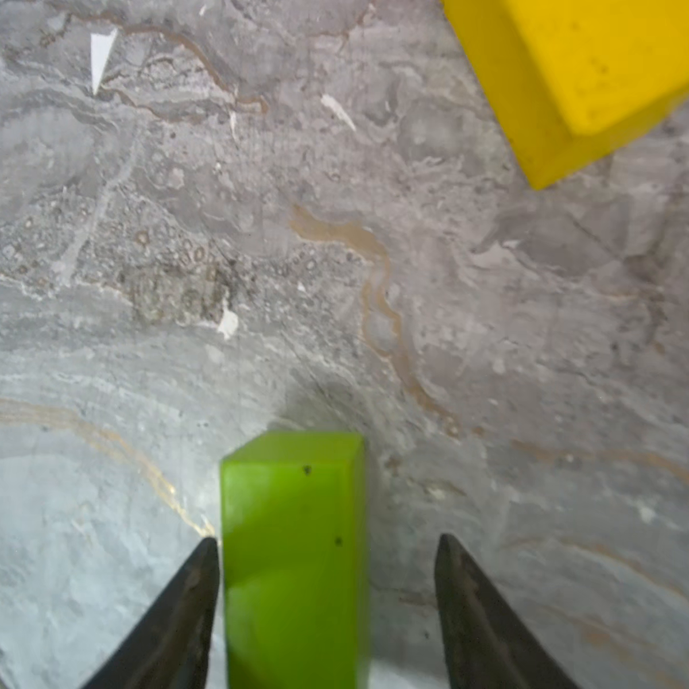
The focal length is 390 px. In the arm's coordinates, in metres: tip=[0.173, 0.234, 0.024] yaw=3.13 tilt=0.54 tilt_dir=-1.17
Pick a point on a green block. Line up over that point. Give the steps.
Green block: pixel (292, 495)
Where the gripper would land: (332, 559)
Offset right in the image: about -0.005 m
Offset up in the image: about 0.019 m
Image right, in the arm's axes = (cos(yaw), sin(yaw)) = (cos(3.13), sin(3.13)) = (-1.000, 0.012)
Image up, in the arm's axes = (-sin(yaw), cos(yaw)) = (-0.012, -1.000)
Move = offset right * image right + offset up * image up = -0.005 * (-1.000, 0.012) + 0.019 * (-0.012, -1.000) = (0.005, -0.019) m
New position = tip + move = (0.173, 0.234) + (0.005, -0.019) = (0.178, 0.215) m
Length of the move = sqrt(0.005^2 + (-0.019)^2) = 0.01965 m
Lined up already (within 0.02 m)? 0.01965 < 0.02, so yes
